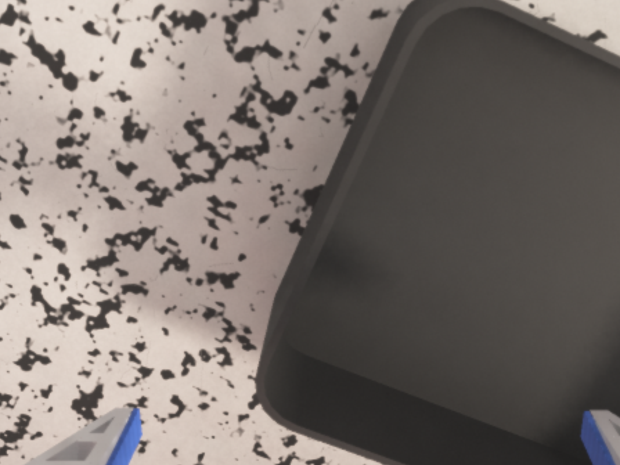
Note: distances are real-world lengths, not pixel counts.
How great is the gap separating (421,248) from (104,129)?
0.272 feet

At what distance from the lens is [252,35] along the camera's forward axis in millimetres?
170

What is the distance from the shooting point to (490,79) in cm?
16.7

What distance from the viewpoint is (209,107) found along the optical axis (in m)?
0.18

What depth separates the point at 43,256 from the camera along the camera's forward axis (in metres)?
0.20

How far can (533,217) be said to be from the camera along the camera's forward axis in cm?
17.9

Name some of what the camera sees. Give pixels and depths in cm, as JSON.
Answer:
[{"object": "tray", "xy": [543, 271], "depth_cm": 18.4}]

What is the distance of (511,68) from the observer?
0.17 meters

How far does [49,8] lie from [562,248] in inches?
5.33

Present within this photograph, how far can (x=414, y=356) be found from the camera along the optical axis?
0.642ft

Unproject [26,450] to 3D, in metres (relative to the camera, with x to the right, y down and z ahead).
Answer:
(-0.081, 0.063, 0.219)

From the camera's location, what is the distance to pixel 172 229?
0.622 feet

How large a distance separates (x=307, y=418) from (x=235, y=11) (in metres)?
0.10

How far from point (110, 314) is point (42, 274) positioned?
20 mm

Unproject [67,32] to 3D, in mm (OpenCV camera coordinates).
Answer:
(-56, -46, 172)
